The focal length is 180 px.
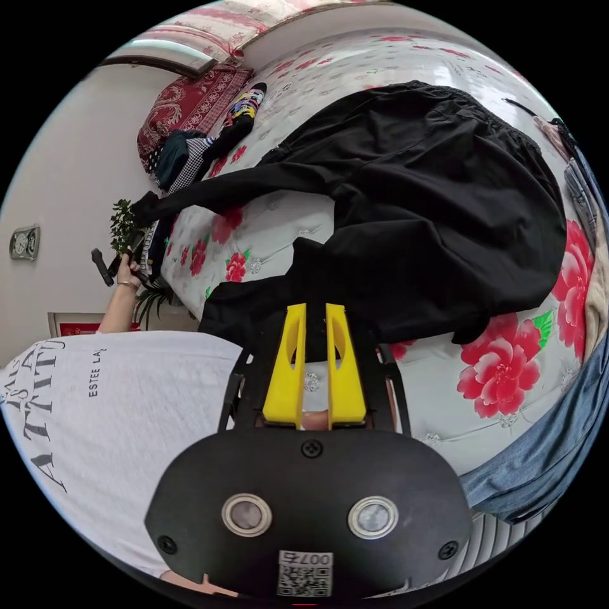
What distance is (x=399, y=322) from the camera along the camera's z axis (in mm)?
156

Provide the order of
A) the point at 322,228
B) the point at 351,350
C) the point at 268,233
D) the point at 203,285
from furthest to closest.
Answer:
the point at 203,285 → the point at 268,233 → the point at 322,228 → the point at 351,350

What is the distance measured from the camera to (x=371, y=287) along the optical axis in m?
0.168

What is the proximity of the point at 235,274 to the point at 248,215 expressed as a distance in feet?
0.404

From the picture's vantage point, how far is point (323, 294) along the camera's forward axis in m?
0.208

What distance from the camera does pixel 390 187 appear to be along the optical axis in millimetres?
160

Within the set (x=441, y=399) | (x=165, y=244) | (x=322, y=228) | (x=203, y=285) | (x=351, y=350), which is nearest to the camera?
(x=351, y=350)

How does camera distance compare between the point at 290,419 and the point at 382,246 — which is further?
the point at 382,246

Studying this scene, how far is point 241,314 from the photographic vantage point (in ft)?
0.961

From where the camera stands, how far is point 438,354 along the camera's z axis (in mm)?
148

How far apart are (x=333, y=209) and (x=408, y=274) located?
0.140 metres

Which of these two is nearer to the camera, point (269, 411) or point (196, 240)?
point (269, 411)

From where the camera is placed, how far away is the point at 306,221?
240 millimetres

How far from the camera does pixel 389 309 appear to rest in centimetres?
16.3

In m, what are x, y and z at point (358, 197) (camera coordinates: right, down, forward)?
(0.064, -0.138, 0.187)

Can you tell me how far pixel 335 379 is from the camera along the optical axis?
7.0cm

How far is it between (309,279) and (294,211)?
0.126 metres

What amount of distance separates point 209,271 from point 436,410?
1.639 feet

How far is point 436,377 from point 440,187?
0.660 feet

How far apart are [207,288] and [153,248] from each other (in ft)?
2.113

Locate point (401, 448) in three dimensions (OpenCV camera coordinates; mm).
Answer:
(30, 43, 41)

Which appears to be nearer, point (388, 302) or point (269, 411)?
point (269, 411)

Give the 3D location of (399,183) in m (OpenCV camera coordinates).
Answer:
(0.103, -0.140, 0.150)
